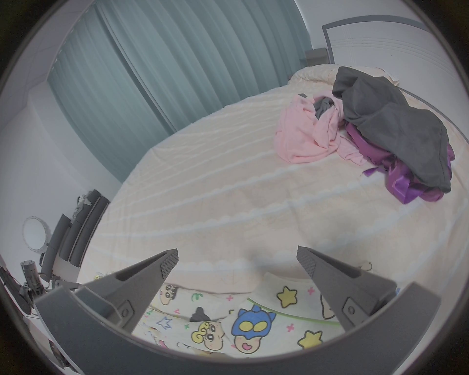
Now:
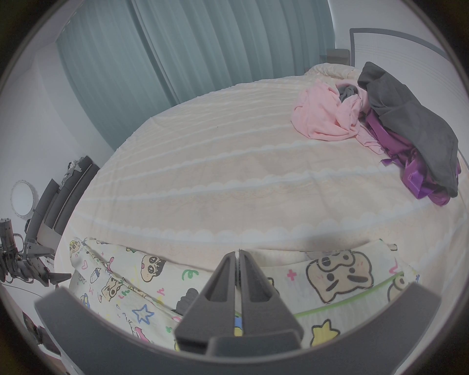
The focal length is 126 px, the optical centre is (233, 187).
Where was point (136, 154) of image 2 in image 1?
[142, 190]
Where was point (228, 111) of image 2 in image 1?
[218, 141]
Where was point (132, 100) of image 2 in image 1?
[131, 133]
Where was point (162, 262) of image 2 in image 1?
[175, 289]
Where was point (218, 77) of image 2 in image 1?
[207, 101]
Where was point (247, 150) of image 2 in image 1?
[235, 184]
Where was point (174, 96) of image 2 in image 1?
[169, 125]
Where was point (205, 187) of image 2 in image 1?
[203, 224]
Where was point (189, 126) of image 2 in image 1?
[186, 160]
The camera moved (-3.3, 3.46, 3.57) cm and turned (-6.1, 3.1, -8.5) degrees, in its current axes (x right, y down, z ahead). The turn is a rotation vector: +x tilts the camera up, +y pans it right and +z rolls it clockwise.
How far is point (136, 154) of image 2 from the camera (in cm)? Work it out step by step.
Match in image 1: (142, 190)
Lens distortion: too large to triangulate
Depth ≈ 42.3 cm
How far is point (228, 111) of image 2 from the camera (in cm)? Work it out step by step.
Match in image 1: (218, 141)
Lens distortion: too large to triangulate
Depth ≈ 40.5 cm
